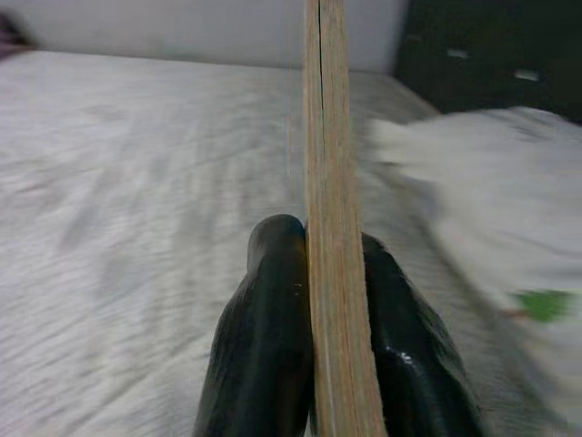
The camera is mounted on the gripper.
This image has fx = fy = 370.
Input: Does the spot at pixel (404, 305) appear closer to the camera than the spot at pixel (184, 244) in this picture? Reply YES or NO.
Output: YES
Input: Does the spot at pixel (41, 159) appear closer to the camera than the spot at pixel (566, 185) in this picture? Reply YES or NO.
Output: NO
Input: Does the spot at pixel (131, 322) appear closer to the camera than the spot at pixel (501, 160) in this picture? Reply YES or NO.
Output: YES
Input: What's the range from the camera to the spot at pixel (142, 320) (cm)? Leave out the unit.
Output: 38.7
